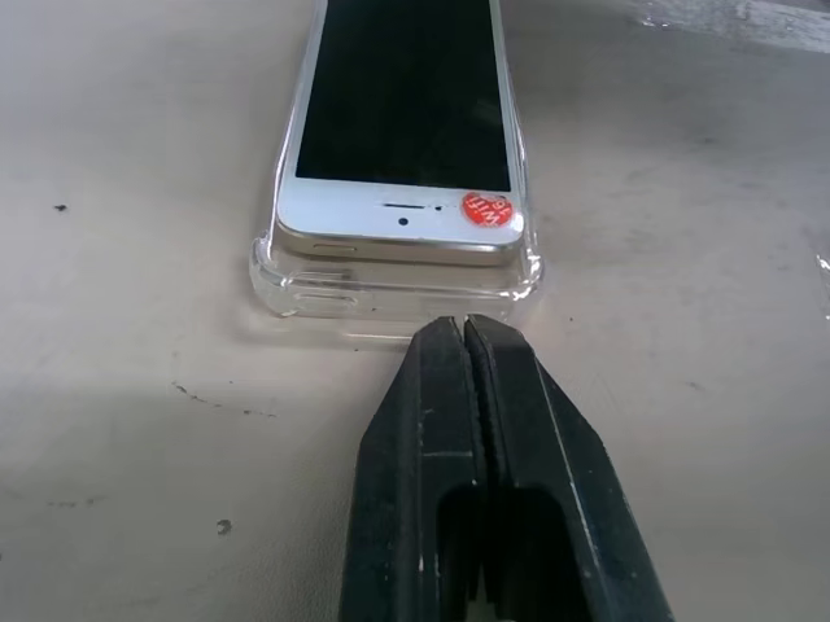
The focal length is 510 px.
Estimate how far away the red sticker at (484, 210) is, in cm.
11.2
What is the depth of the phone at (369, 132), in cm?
11.9
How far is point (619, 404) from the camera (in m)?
0.102
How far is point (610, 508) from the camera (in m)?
0.057
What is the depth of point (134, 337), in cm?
10.3
